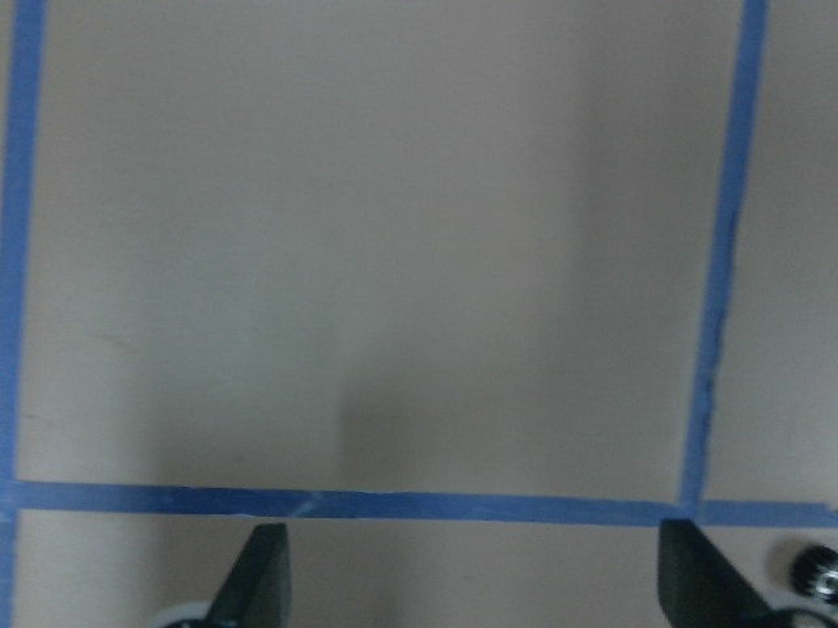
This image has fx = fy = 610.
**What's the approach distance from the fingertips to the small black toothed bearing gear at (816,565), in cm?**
7

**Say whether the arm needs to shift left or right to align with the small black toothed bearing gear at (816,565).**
right

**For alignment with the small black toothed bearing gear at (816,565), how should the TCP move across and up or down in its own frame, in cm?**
right 14; down 5

